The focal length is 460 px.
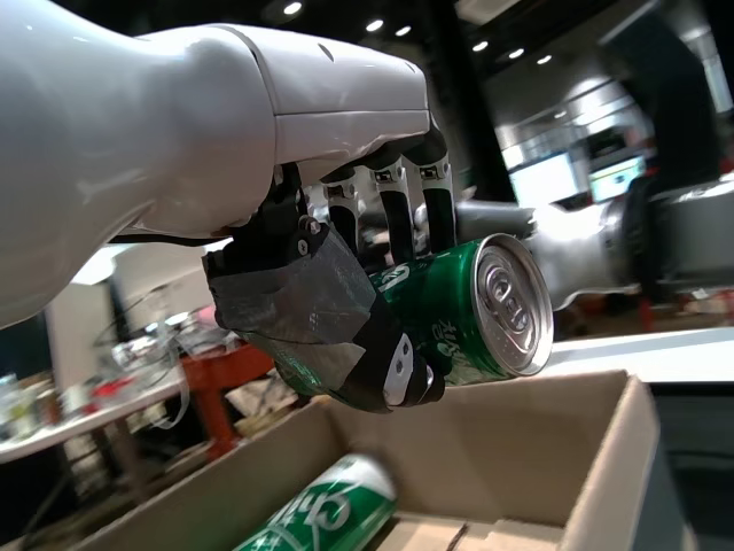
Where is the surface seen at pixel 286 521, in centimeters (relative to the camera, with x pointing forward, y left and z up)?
(25.4, 5.1, -13.8)

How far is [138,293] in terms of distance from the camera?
174.5 cm

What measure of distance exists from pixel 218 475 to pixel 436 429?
137mm

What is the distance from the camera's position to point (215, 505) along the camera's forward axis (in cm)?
26.5

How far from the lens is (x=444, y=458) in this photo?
29.2cm

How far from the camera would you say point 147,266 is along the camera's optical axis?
68.50 inches

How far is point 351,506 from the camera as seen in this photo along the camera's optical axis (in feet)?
0.90

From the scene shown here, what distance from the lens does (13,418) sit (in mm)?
1295

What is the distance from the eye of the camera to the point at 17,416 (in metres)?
1.30

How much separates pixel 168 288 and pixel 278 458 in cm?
158.8

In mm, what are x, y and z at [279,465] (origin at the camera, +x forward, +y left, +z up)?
(301, 66, -126)

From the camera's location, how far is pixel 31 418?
130.6cm

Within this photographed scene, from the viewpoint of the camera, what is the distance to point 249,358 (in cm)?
124.5

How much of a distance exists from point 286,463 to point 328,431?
0.04 meters

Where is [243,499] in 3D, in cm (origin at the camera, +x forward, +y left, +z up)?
(27.7, 8.2, -13.8)

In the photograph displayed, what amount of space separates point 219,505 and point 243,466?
0.03 meters
